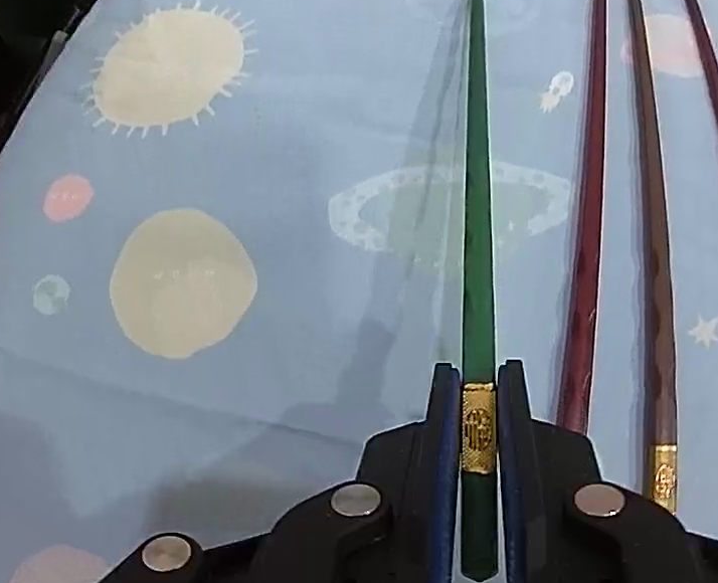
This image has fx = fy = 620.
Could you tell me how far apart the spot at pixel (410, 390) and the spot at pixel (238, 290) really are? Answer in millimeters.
The estimated distance from the spot at pixel (238, 290) to the spot at pixel (410, 390) is 57 mm.
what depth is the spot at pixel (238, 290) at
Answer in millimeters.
The spot at pixel (238, 290) appears at a camera distance of 179 mm.
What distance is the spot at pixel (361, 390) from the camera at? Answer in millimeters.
The spot at pixel (361, 390) is at a depth of 164 mm.
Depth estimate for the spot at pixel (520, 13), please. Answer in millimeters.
The depth of the spot at pixel (520, 13) is 212 mm.
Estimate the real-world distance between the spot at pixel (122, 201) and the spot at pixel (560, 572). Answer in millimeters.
The 3D distance between the spot at pixel (122, 201) and the spot at pixel (560, 572) comes to 176 mm.
